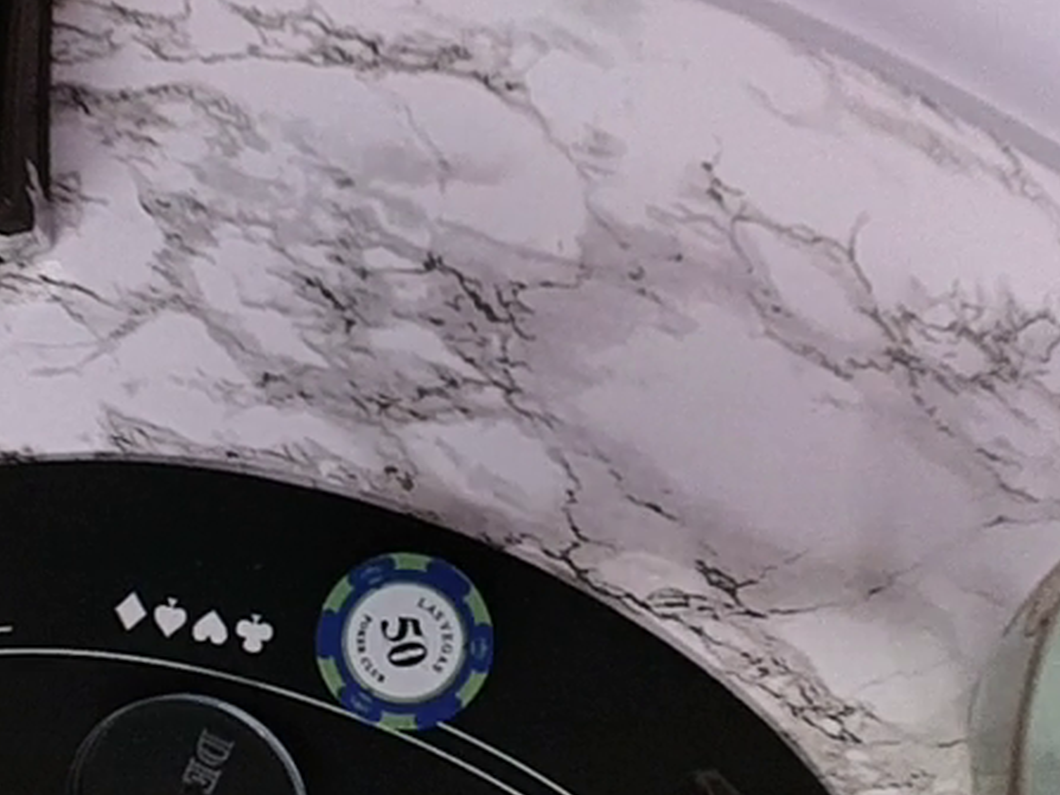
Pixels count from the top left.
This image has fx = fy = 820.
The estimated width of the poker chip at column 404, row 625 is forty millimetres.
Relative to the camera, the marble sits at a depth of two hundred twenty-eight millimetres.
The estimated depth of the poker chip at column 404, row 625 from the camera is one hundred eighty millimetres.
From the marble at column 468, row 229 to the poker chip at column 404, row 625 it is one hundred twelve millimetres.
